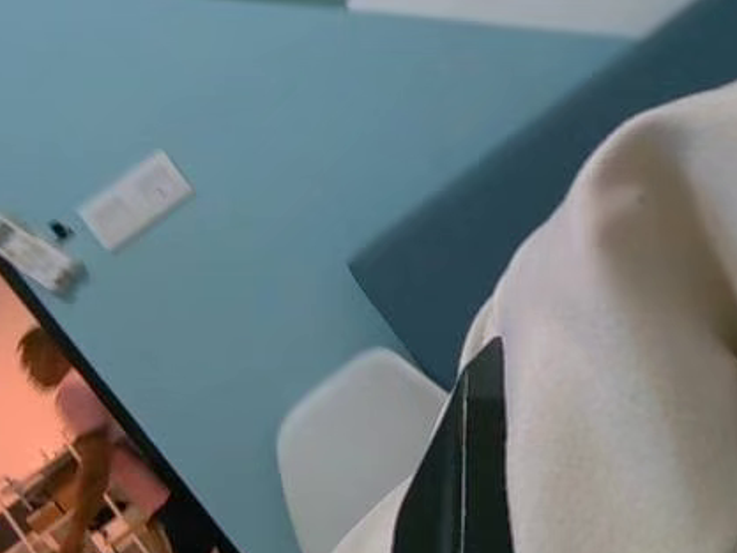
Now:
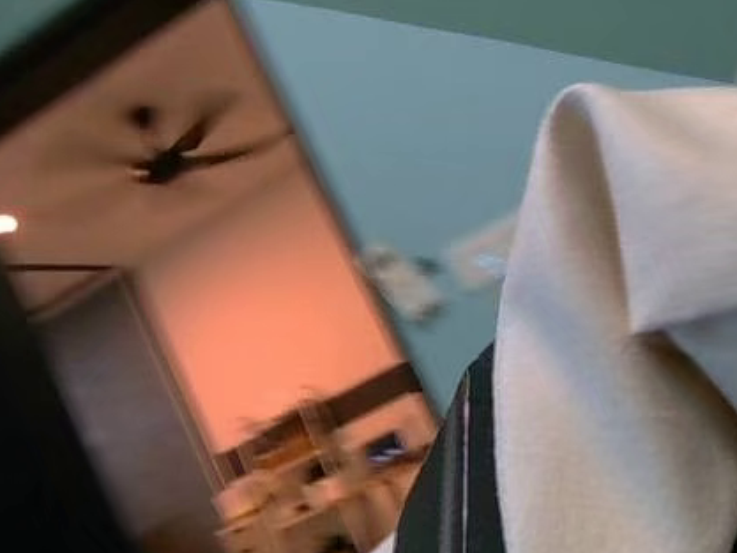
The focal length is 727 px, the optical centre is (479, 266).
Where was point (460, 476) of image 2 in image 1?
on the gripper
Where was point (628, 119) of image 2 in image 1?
moved
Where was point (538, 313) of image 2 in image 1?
moved
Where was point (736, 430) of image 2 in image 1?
on the gripper
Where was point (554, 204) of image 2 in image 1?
moved
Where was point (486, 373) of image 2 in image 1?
on the gripper
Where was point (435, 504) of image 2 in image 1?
on the gripper
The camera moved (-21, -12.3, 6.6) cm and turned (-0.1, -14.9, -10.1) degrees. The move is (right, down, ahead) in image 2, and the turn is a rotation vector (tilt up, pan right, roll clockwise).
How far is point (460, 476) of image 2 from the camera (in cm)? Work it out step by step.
Same point in image 1: it moves with the camera, so can't triangulate
Depth ≈ 7.0 cm
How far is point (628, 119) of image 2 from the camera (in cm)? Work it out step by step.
Same point in image 1: it moved, so can't triangulate
Depth ≈ 6.9 cm
